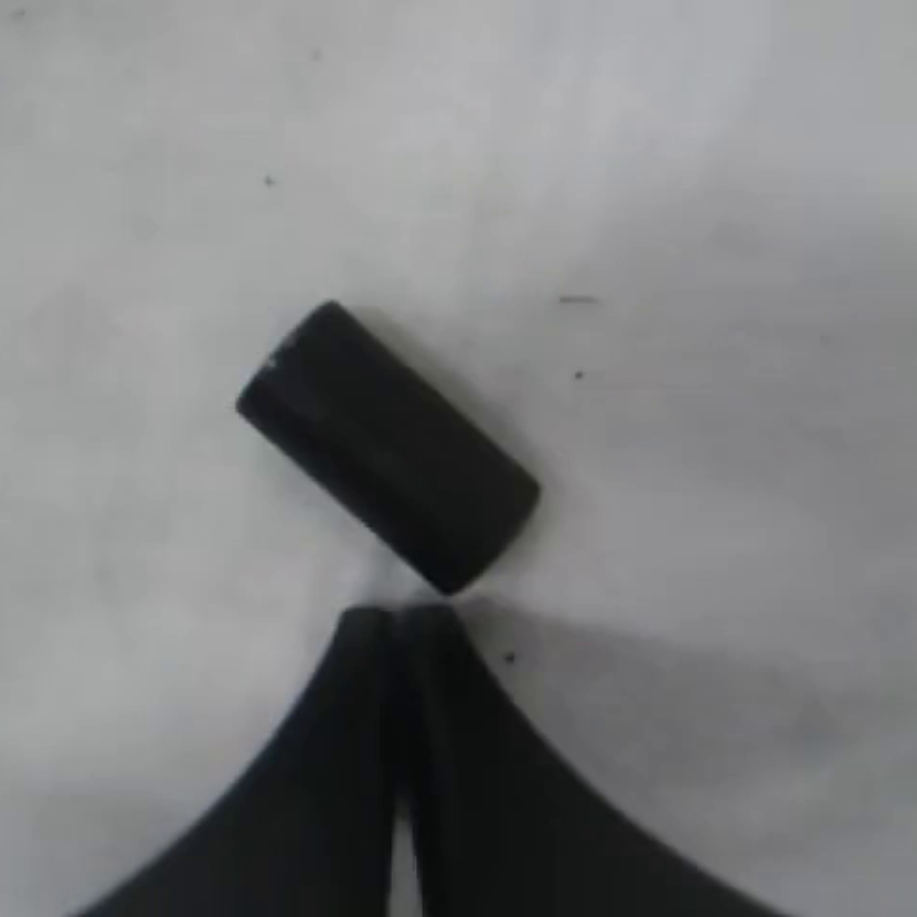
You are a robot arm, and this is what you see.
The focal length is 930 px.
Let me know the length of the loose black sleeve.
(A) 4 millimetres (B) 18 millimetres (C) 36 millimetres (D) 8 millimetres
C

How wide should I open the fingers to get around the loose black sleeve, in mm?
18 millimetres.

